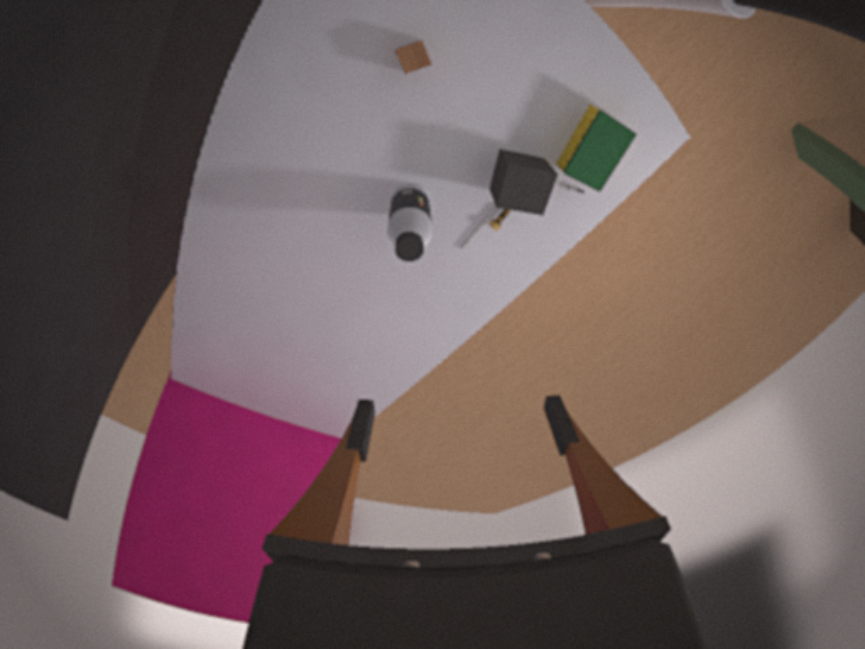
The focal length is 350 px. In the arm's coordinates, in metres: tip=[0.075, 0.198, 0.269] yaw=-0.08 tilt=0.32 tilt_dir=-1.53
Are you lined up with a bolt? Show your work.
Bolt: at (499, 220)
Going straight down, the gripper lands at: (431, 144)
Gap right in the picture ≈ 0.087 m
Gap up in the picture ≈ -0.099 m
Picture right, in the arm's axes = (cos(yaw), sin(yaw)) = (cos(-0.08), sin(-0.08)) = (0.997, -0.080)
Picture up, in the arm's axes = (-sin(yaw), cos(yaw)) = (0.080, 0.997)
Move = gap right × picture right + gap up × picture up = 0.087 × (0.997, -0.080) + (-0.099) × (0.080, 0.997) = (0.079, -0.106) m
Target = tip + move = (0.075, 0.198) + (0.079, -0.106) = (0.154, 0.092) m
Distance to move = √(0.079² + (-0.106)²) = 0.132 m
Lined up (within 0.02 m)? 0.132 ≥ 0.02, so no
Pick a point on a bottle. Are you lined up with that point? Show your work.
Bottle: at (409, 222)
Going straight down, the gripper lands at: (431, 144)
Gap right in the picture ≈ -0.027 m
Gap up in the picture ≈ -0.054 m
Picture right, in the arm's axes = (cos(yaw), sin(yaw)) = (cos(-0.08), sin(-0.08)) = (0.997, -0.080)
Picture up, in the arm's axes = (-sin(yaw), cos(yaw)) = (0.080, 0.997)
Move = gap right × picture right + gap up × picture up = -0.027 × (0.997, -0.080) + (-0.054) × (0.080, 0.997) = (-0.031, -0.052) m
Target = tip + move = (0.075, 0.198) + (-0.031, -0.052) = (0.044, 0.146) m
Distance to move = √((-0.031)² + (-0.052)²) = 0.061 m
Lined up (within 0.02 m)? 0.061 ≥ 0.02, so no
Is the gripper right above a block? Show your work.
Block: at (522, 183)
Going straight down, the gripper lands at: (431, 144)
Gap right in the picture ≈ 0.099 m
Gap up in the picture ≈ -0.027 m
Picture right, in the arm's axes = (cos(yaw), sin(yaw)) = (cos(-0.08), sin(-0.08)) = (0.997, -0.080)
Picture up, in the arm's axes = (-sin(yaw), cos(yaw)) = (0.080, 0.997)
Move = gap right × picture right + gap up × picture up = 0.099 × (0.997, -0.080) + (-0.027) × (0.080, 0.997) = (0.097, -0.035) m
Target = tip + move = (0.075, 0.198) + (0.097, -0.035) = (0.172, 0.163) m
Distance to move = √(0.097² + (-0.035)²) = 0.103 m
Lined up (within 0.02 m)? 0.103 ≥ 0.02, so no
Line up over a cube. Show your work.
Cube: at (413, 56)
Going straight down, the gripper lands at: (431, 144)
Gap right in the picture ≈ -0.018 m
Gap up in the picture ≈ 0.109 m
Picture right, in the arm's axes = (cos(yaw), sin(yaw)) = (cos(-0.08), sin(-0.08)) = (0.997, -0.080)
Picture up, in the arm's axes = (-sin(yaw), cos(yaw)) = (0.080, 0.997)
Move = gap right × picture right + gap up × picture up = -0.018 × (0.997, -0.080) + 0.109 × (0.080, 0.997) = (-0.009, 0.110) m
Target = tip + move = (0.075, 0.198) + (-0.009, 0.110) = (0.066, 0.308) m
Distance to move = √((-0.009)² + 0.110²) = 0.110 m
Lined up before moving (within 0.02 m)? 0.110 ≥ 0.02, so no
